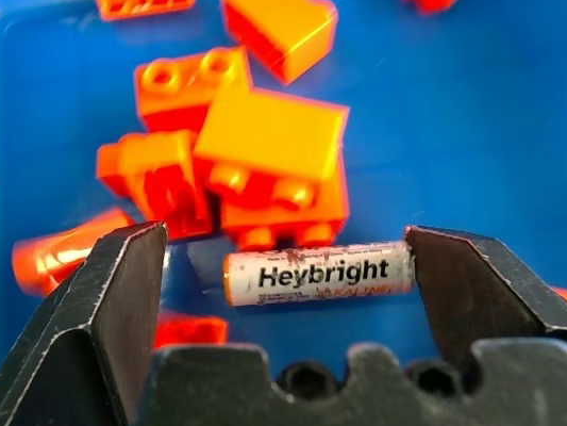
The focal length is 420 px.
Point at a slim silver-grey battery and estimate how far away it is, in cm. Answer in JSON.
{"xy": [361, 269], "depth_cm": 10.2}
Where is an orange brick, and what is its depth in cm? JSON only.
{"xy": [176, 89], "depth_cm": 11.2}
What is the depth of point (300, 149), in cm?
9.4
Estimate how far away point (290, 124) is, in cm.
9.5
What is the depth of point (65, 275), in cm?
10.8
